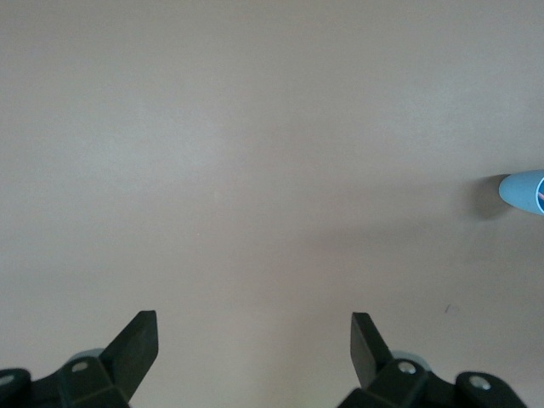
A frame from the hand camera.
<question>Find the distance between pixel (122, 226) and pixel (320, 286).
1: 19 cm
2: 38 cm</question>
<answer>2</answer>
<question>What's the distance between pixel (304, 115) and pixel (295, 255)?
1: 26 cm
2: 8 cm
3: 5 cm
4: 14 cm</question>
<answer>1</answer>
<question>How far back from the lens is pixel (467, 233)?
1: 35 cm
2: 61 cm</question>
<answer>2</answer>
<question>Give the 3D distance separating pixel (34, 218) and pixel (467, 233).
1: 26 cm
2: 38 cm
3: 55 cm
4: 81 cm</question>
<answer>4</answer>
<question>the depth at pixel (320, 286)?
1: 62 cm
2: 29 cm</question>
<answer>1</answer>
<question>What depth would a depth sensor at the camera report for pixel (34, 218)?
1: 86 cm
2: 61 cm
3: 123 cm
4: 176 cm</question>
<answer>2</answer>
